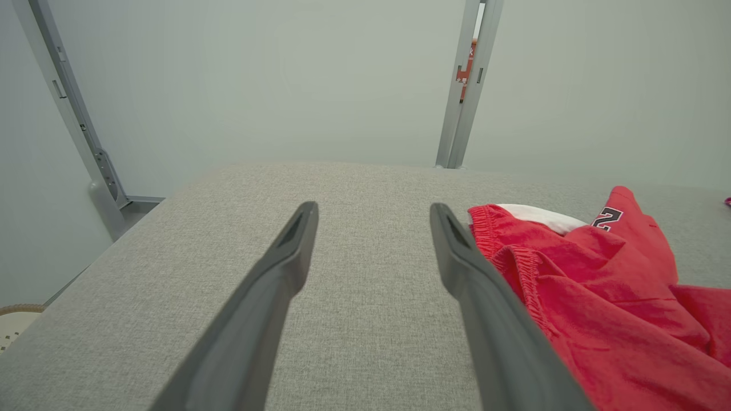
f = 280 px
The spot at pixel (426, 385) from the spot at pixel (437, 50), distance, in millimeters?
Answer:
673mm
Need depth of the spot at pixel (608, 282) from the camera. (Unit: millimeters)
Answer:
203mm
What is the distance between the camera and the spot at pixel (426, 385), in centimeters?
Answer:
18.6cm
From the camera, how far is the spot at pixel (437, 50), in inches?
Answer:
25.6in
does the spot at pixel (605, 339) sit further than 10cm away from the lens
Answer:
yep
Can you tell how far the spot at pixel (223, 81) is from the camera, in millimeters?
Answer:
692mm
